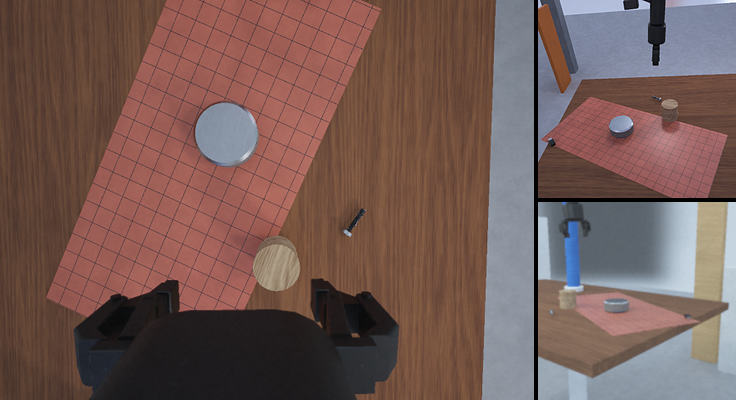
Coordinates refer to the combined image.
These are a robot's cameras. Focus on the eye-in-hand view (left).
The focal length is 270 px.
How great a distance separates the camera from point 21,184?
0.40m

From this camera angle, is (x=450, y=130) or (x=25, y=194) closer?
(x=450, y=130)

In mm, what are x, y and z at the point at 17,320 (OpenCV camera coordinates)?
(-380, 185, 415)

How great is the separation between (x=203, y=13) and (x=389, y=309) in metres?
0.50

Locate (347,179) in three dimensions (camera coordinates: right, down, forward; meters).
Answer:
(0.114, -0.029, 0.383)

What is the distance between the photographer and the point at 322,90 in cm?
37.8

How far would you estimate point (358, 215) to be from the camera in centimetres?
37.5

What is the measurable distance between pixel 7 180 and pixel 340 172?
19.33 inches

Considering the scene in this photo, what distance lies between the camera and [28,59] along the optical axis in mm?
395

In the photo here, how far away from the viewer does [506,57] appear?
1.08 m

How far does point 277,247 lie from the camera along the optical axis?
33.1cm

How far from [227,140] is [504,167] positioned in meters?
1.26

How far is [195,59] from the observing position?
15.11 inches

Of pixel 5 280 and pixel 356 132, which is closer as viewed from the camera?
pixel 356 132

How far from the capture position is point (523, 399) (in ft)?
3.75

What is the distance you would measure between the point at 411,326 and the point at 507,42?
1.30 meters
